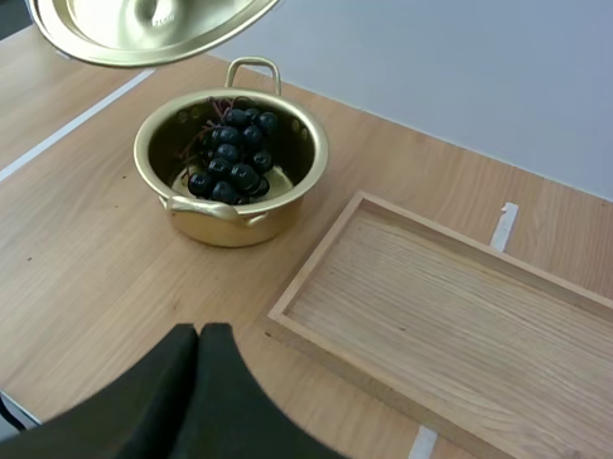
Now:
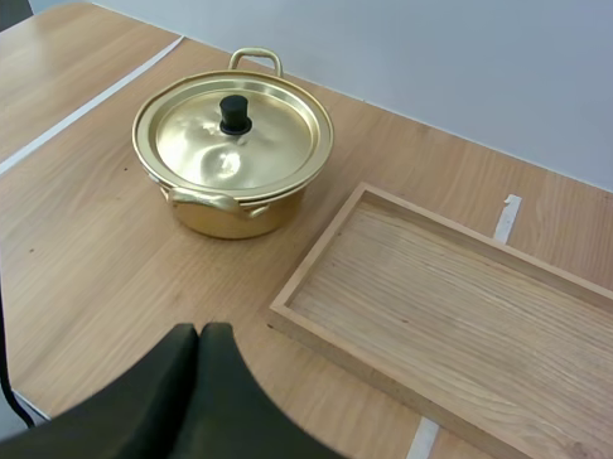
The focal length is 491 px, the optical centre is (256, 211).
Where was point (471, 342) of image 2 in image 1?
[468, 350]
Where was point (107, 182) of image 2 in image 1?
[106, 190]
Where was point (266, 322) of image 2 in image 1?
[264, 330]
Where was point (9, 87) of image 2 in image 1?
[8, 95]
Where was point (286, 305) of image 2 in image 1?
[284, 313]
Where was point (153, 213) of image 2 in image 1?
[151, 222]
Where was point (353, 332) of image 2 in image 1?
[351, 340]
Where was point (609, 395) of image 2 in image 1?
[607, 403]
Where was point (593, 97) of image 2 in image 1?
[588, 106]
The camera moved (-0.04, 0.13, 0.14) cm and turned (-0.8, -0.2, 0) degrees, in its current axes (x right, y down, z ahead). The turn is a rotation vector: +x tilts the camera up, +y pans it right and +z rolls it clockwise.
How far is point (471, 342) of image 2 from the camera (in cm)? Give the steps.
Match in image 1: (468, 350)
Lens distortion: small
With the camera's turn undone = (468, 350) rotated by (0.8, 0.2, 0) degrees = (469, 343)
Disparity in x = 469 − 471 = -2 px, too small to triangulate
Depth by eye ≈ 36.1 cm
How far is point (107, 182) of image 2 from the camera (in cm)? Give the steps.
Match in image 1: (106, 190)
Lens distortion: small
With the camera's turn undone = (106, 190) rotated by (0.8, 0.2, 0) degrees = (108, 183)
Disparity in x = 108 − 107 = 1 px, too small to triangulate
Depth by eye ≈ 47.7 cm
